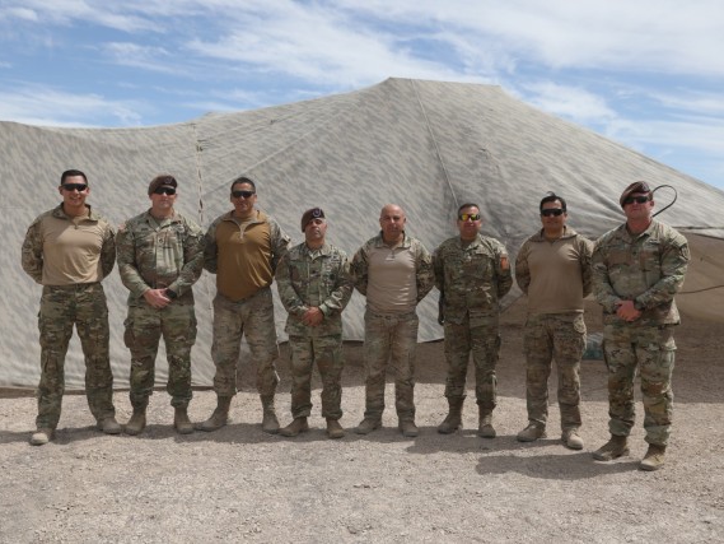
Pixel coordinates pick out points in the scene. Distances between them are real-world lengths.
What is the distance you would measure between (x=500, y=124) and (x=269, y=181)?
3173 millimetres

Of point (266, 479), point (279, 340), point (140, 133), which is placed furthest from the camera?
point (140, 133)

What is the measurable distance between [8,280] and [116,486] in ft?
10.9

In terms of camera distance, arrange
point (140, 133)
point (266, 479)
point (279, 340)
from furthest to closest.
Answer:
1. point (140, 133)
2. point (279, 340)
3. point (266, 479)

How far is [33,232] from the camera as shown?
5282 mm

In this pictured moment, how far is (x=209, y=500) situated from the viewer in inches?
170

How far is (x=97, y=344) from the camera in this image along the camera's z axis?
17.5 feet

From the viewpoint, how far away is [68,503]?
13.7ft

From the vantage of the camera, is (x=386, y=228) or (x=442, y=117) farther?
(x=442, y=117)

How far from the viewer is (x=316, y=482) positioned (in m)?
4.64

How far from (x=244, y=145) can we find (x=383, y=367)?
432cm

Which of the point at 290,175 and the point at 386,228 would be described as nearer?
the point at 386,228

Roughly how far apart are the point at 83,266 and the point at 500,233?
4.38m

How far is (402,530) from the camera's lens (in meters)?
3.99

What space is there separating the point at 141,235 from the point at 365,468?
2.39 metres

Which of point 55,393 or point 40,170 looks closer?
point 55,393

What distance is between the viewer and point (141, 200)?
779 cm

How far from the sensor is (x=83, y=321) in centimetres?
528

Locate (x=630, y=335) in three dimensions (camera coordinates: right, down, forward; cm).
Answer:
(188, 45, 498)

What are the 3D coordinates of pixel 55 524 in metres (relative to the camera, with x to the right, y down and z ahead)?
(-1.71, 1.40, 3.93)

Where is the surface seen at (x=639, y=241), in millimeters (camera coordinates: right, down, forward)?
(1936, -213, 4950)

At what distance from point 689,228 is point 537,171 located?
1.77m

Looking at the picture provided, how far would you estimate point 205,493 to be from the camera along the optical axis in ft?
14.4
